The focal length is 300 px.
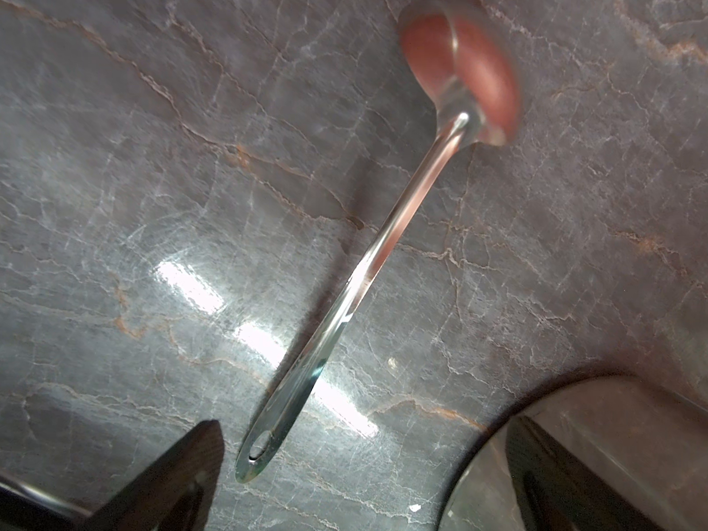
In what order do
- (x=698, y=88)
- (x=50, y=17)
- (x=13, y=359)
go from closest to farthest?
1. (x=50, y=17)
2. (x=13, y=359)
3. (x=698, y=88)

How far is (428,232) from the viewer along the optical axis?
173 mm

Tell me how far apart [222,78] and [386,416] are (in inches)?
7.93

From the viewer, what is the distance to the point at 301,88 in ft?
0.476

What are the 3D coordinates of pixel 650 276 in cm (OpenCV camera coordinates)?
(21.5, 0.7, 20.8)

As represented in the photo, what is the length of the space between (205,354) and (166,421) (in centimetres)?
4.5

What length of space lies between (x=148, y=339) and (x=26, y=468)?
94 millimetres

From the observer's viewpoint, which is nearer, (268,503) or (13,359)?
(13,359)

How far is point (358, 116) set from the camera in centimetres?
15.2

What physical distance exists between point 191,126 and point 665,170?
28.6cm

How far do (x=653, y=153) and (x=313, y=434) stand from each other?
0.277 meters

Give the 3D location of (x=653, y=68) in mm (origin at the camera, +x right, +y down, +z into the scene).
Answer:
(181, -111, 172)

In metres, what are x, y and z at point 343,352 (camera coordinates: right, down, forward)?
(-0.006, 0.050, 0.182)

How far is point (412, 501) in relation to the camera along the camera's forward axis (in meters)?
0.219

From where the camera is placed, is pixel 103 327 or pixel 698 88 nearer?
pixel 103 327

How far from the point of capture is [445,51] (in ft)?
0.394

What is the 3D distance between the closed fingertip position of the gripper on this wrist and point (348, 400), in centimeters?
10.0

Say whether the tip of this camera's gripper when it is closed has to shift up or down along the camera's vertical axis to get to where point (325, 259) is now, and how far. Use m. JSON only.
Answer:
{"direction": "up", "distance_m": 0.053}

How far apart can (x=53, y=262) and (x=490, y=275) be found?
0.232 metres

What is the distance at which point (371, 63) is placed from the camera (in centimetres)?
14.8

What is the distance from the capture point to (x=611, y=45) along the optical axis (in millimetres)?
165

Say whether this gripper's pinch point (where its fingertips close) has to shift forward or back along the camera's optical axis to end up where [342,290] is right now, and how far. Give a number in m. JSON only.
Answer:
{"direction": "forward", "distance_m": 0.076}

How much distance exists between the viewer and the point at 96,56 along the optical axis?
0.130m

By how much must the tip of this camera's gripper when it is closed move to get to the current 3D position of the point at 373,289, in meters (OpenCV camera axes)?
(0.008, -0.037, 0.080)

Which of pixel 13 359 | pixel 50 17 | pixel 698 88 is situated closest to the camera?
pixel 50 17

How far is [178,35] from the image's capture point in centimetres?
13.3

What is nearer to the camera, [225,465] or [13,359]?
[13,359]
